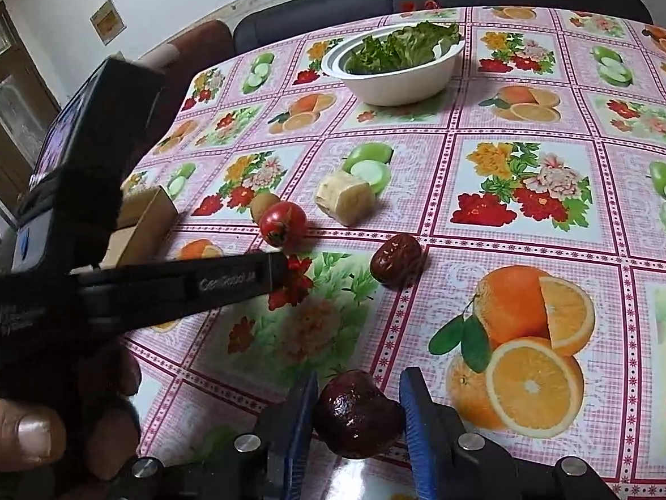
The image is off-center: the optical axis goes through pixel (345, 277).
**Identify the brown date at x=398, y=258 and give its position relative to the camera as x, y, z in metres, using the axes x right, y up, z forward.**
(0.022, 0.015, 0.184)

